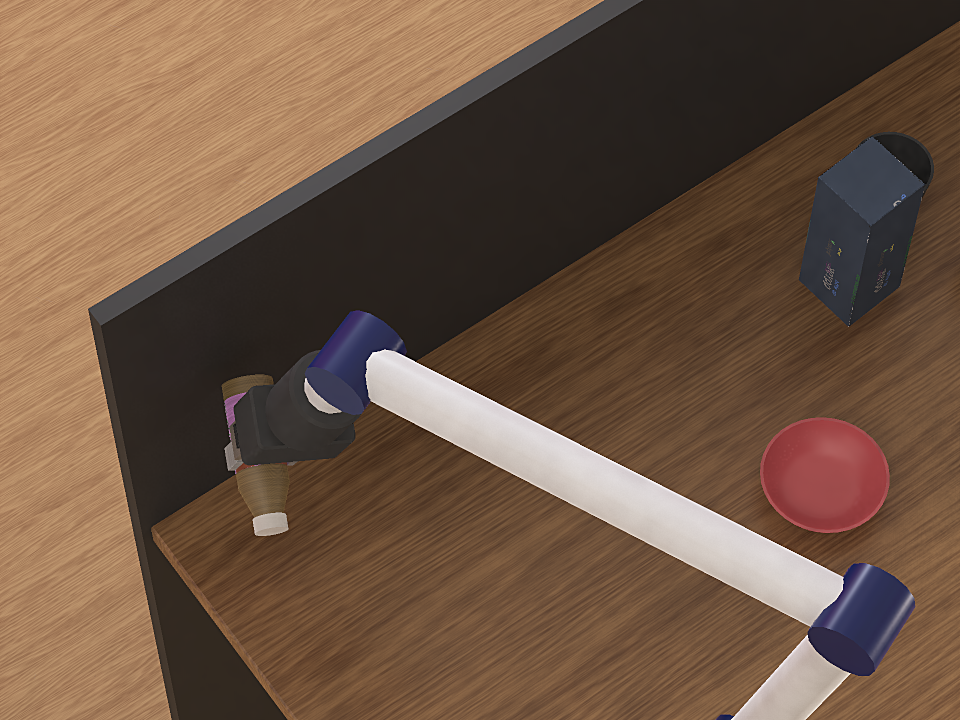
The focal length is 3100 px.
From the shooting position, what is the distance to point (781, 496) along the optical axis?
293.9cm

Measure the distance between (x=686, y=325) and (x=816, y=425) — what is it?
173mm

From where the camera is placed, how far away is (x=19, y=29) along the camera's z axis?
13.818 feet

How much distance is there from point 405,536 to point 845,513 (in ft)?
1.37

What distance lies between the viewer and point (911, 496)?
9.679ft

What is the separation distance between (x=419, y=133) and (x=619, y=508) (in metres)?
0.46

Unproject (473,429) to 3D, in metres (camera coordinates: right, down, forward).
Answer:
(-0.005, 0.055, 2.435)

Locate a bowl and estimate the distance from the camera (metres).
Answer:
(824, 475), 2.956 metres

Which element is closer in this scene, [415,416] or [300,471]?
[415,416]

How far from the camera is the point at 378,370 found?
8.117ft

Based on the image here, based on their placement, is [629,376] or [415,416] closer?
[415,416]

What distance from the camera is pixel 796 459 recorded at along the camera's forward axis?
2962 mm

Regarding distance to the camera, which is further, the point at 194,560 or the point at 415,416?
the point at 194,560

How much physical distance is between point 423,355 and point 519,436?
607mm

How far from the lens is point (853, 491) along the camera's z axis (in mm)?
2948

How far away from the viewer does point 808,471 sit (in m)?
2.96

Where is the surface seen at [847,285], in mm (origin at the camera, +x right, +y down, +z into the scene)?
(354, -72, 2988)

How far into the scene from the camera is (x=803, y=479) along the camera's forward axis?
2.95m
